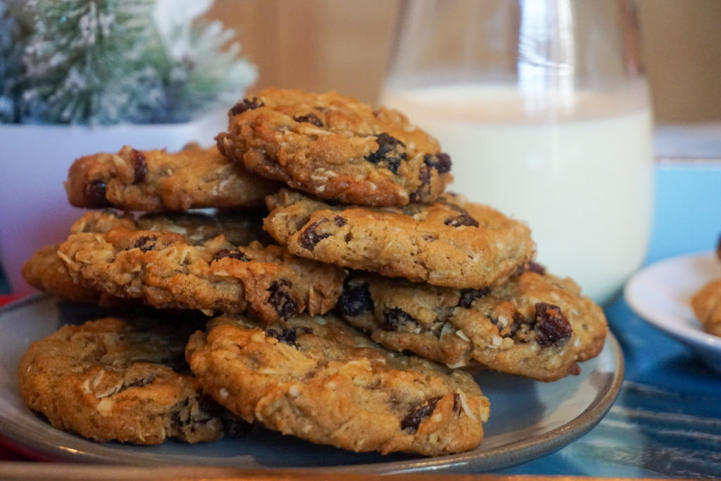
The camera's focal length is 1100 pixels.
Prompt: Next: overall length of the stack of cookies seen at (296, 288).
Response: 145 millimeters

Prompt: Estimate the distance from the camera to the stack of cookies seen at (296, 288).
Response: 272 millimeters

